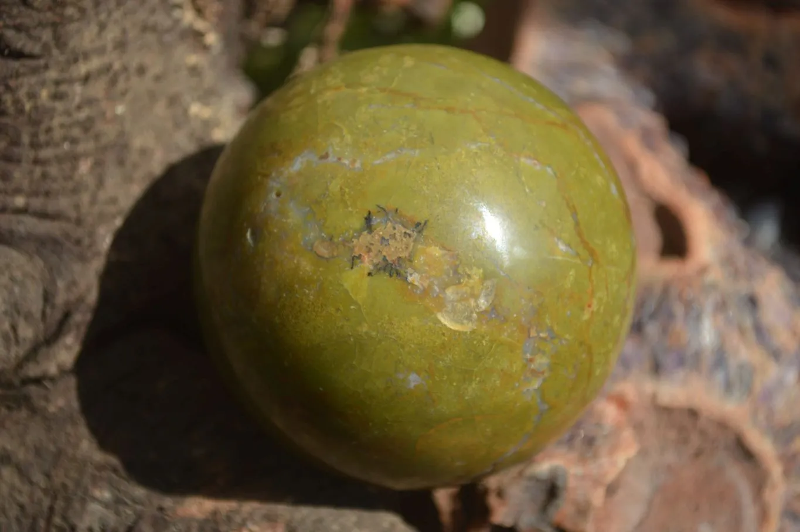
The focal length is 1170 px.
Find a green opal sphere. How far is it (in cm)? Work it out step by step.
Pixel: (416, 266)
Edge pixels: (275, 93), (557, 435)
Apparent size = sqrt((557 - 275)**2 + (435 - 93)**2) = 443 px
Real size ~ 6.5 cm
Depth = focal length * real size / apparent size = 1170 * 6.5 / 443 = 17.2 cm
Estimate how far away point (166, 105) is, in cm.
21.4
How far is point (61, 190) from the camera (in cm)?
20.3
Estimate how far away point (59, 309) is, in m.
0.198
